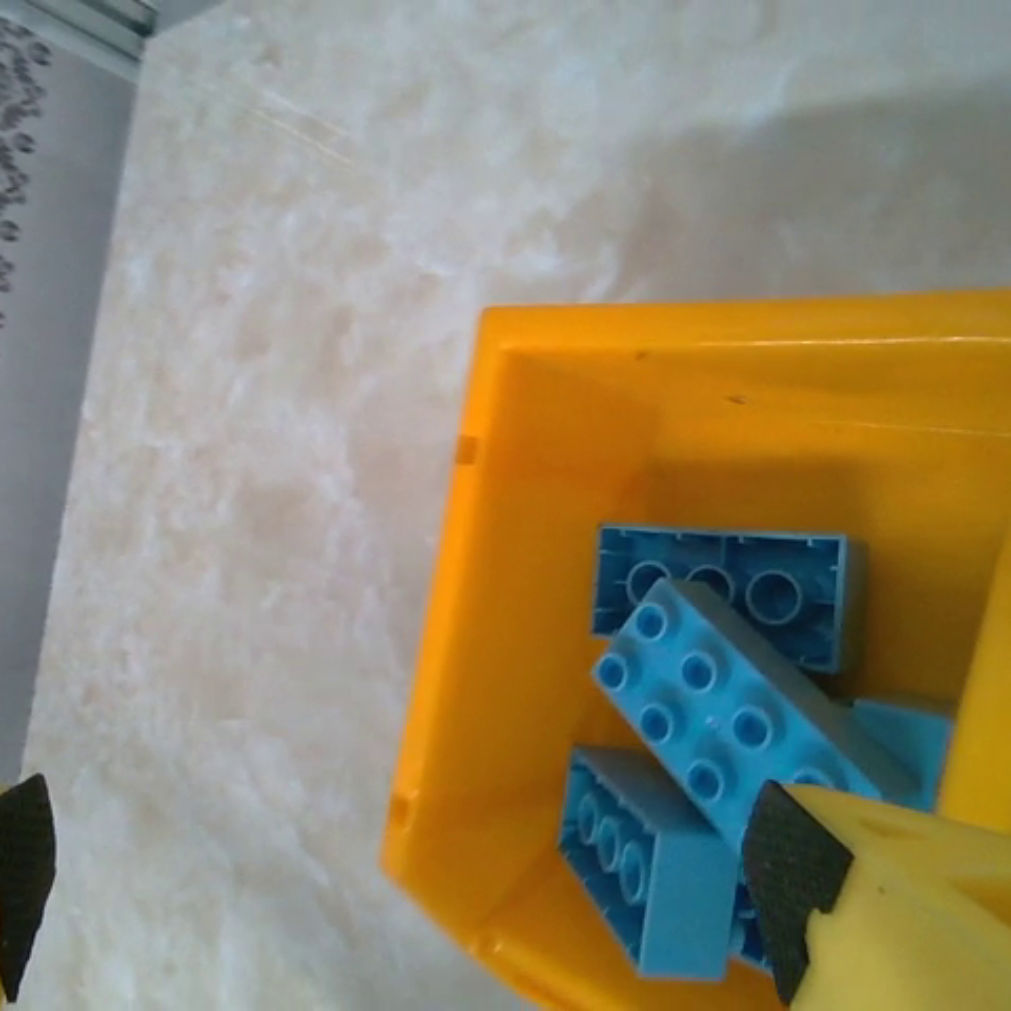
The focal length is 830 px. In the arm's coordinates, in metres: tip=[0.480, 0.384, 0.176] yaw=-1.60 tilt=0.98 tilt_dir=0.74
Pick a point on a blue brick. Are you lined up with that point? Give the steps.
Blue brick: pixel (734, 721)
Spot straight below the gripper: (763, 758)
Error right in the picture ≈ -0.005 m
Error up in the picture ≈ 0.007 m
Picture right, in the arm's axes = (cos(yaw), sin(yaw)) = (cos(-1.60), sin(-1.60)) = (-0.029, -1.000)
Picture up, in the arm's axes = (-sin(yaw), cos(yaw)) = (1.000, -0.029)
Move = error right · picture right + error up · picture up = -0.005 · (-0.029, -1.000) + 0.007 · (1.000, -0.029) = (0.007, 0.005) m
Target = tip + move = (0.480, 0.384) + (0.007, 0.005) = (0.487, 0.389) m
Length of the move = √(0.007² + 0.005²) = 0.009 m
Lined up (within 0.02 m)? 0.009 < 0.02, so yes
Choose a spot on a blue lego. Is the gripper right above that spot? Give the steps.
Blue lego: pixel (653, 864)
Spot straight below the gripper: (763, 758)
Error right in the picture ≈ -0.024 m
Error up in the picture ≈ -0.024 m
Picture right, in the arm's axes = (cos(yaw), sin(yaw)) = (cos(-1.60), sin(-1.60)) = (-0.029, -1.000)
Picture up, in the arm's axes = (-sin(yaw), cos(yaw)) = (1.000, -0.029)
Move = error right · picture right + error up · picture up = -0.024 · (-0.029, -1.000) + (-0.024) · (1.000, -0.029) = (-0.023, 0.025) m
Target = tip + move = (0.480, 0.384) + (-0.023, 0.025) = (0.457, 0.409) m
Length of the move = √((-0.023)² + 0.025²) = 0.034 m
Lined up (within 0.02 m)? 0.034 ≥ 0.02, so no
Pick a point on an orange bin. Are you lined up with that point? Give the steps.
Orange bin: pixel (898, 422)
Spot straight below the gripper: (763, 758)
Error right in the picture ≈ 0.022 m
Error up in the picture ≈ 0.074 m
Picture right, in the arm's axes = (cos(yaw), sin(yaw)) = (cos(-1.60), sin(-1.60)) = (-0.029, -1.000)
Picture up, in the arm's axes = (-sin(yaw), cos(yaw)) = (1.000, -0.029)
Move = error right · picture right + error up · picture up = 0.022 · (-0.029, -1.000) + 0.074 · (1.000, -0.029) = (0.073, -0.024) m
Target = tip + move = (0.480, 0.384) + (0.073, -0.024) = (0.553, 0.360) m
Length of the move = √(0.073² + (-0.024)²) = 0.077 m
Lined up (within 0.02 m)? 0.077 ≥ 0.02, so no
